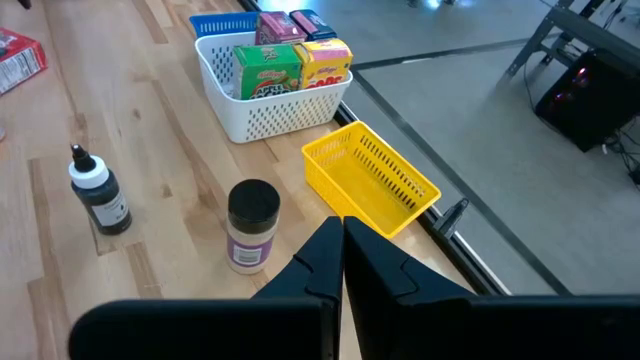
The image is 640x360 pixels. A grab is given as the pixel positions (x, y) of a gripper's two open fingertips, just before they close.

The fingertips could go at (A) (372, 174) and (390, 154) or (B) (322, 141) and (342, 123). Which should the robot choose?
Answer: A

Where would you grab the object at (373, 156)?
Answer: [[314, 138], [341, 162]]

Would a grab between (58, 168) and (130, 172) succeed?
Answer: Yes

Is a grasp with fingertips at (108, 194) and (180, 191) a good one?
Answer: No

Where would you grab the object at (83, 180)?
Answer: [[58, 191], [122, 168]]

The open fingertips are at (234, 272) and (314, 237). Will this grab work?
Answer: No

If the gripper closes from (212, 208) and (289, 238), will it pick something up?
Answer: Yes

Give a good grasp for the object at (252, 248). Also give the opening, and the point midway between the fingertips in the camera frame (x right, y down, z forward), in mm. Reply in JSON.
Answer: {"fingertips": [[216, 216], [288, 222]], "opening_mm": 65, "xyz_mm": [-59, 36, 299]}

